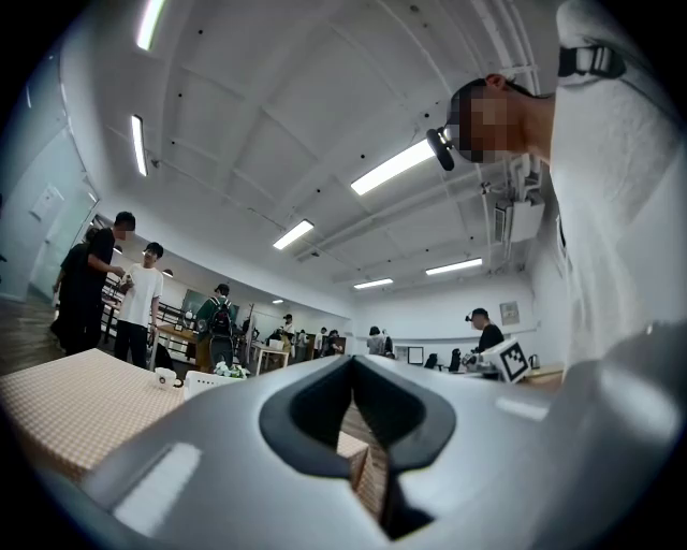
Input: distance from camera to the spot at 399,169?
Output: 1.46m.
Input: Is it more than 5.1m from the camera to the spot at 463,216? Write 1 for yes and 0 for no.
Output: 0
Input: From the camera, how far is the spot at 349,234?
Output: 3.51m.
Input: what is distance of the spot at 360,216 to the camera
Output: 3.16m.
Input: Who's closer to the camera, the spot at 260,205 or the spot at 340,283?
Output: The spot at 260,205.
